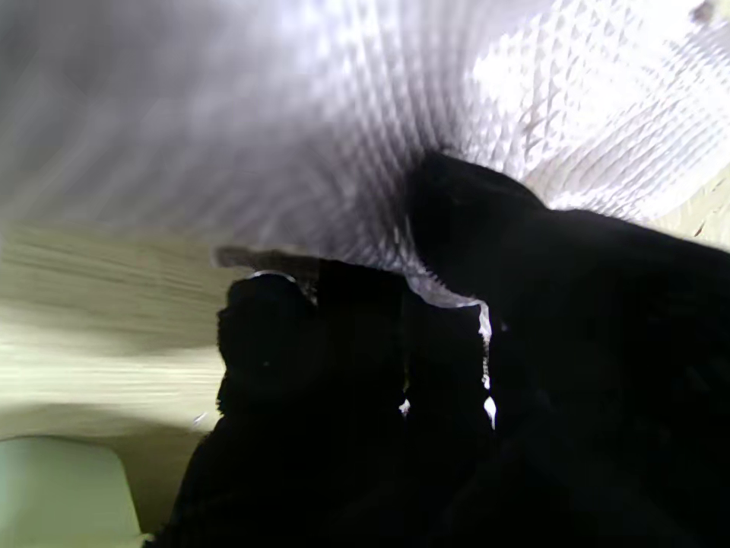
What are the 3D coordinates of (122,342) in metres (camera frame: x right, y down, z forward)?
(-0.060, 0.017, 0.111)

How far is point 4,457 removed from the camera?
12.4 cm

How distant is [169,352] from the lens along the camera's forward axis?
0.122 metres

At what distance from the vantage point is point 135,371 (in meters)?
0.123

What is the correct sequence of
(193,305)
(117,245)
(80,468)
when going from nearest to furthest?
(117,245)
(193,305)
(80,468)

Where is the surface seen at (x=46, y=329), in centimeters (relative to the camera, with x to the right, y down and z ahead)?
(-6.9, 1.2, 9.9)

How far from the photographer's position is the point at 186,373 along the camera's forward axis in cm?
13.4

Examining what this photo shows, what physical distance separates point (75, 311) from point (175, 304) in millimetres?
19

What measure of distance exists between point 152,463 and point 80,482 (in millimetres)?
40

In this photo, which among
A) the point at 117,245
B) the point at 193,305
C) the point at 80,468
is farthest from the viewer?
the point at 80,468

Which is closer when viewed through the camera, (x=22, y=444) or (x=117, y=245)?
(x=117, y=245)

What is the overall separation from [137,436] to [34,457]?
2.8 centimetres

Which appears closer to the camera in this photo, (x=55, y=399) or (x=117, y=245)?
(x=117, y=245)

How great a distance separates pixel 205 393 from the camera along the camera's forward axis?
0.147 meters

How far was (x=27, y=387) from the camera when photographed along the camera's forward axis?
11.1 cm

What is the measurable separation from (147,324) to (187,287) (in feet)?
0.050

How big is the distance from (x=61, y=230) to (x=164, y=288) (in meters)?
0.025

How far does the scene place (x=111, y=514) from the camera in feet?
0.429

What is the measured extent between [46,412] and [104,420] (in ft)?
0.056

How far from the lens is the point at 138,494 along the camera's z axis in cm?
18.5

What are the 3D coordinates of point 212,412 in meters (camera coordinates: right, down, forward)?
(-0.055, 0.051, 0.160)

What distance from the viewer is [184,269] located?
0.330 ft
